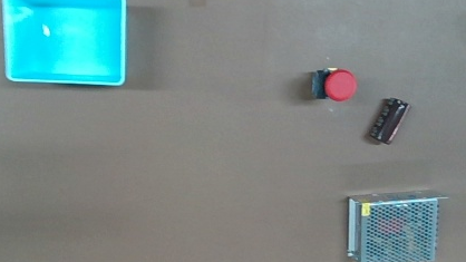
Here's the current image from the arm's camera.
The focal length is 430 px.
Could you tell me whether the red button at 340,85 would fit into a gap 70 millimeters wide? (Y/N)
Y
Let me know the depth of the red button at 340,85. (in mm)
The red button at 340,85 sits about 530 millimeters away.
